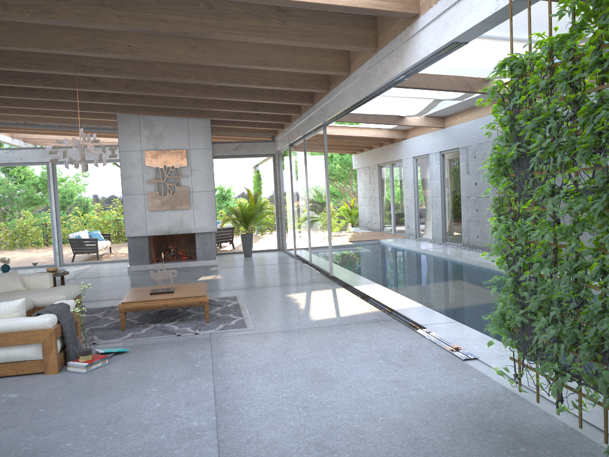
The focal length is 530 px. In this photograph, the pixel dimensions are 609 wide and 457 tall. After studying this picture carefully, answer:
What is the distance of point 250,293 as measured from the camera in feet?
27.6

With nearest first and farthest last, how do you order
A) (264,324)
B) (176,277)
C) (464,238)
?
1. (264,324)
2. (176,277)
3. (464,238)

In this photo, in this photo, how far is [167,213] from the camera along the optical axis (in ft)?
39.3

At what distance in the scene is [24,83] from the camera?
8.57 metres

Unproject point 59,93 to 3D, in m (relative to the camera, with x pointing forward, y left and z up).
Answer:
(9.76, 4.54, 2.50)

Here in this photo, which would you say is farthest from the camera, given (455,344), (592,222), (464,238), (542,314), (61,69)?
(464,238)

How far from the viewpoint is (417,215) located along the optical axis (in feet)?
52.7

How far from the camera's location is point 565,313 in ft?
10.1

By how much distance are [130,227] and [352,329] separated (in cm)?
756

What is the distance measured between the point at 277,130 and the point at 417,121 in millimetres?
3683

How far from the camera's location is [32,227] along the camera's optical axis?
1343 centimetres

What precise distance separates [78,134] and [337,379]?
11.6m

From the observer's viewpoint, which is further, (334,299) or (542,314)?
(334,299)

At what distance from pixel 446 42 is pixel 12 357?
4720mm

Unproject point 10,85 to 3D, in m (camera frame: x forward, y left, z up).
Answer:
(8.65, 4.82, 2.34)

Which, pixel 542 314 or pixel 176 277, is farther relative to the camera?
pixel 176 277

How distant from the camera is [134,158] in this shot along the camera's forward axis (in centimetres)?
1178

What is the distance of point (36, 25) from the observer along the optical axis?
21.0ft

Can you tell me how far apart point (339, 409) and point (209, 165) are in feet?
30.0

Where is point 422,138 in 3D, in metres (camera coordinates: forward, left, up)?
(15.22, -3.41, 2.60)

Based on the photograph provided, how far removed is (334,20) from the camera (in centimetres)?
593

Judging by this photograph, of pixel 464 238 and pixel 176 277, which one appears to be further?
pixel 464 238

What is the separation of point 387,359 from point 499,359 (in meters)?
0.97
